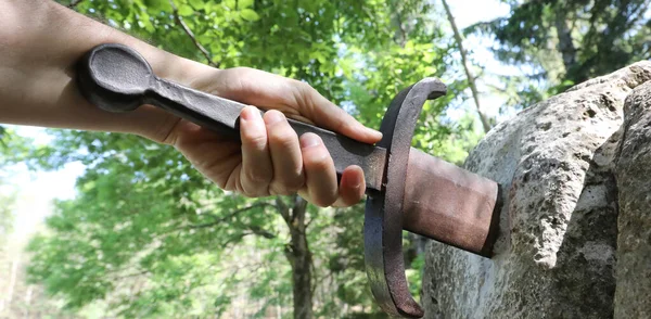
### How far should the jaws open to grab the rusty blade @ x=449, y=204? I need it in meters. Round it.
Best guess: 0.07 m.

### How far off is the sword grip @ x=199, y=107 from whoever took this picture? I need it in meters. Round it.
0.48 m from the camera.

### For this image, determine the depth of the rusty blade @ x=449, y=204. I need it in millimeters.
I'd estimate 589 mm.

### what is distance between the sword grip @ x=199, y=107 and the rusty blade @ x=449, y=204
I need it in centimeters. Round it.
~25 cm

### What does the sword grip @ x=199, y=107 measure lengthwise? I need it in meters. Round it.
About 0.23 m, I think.

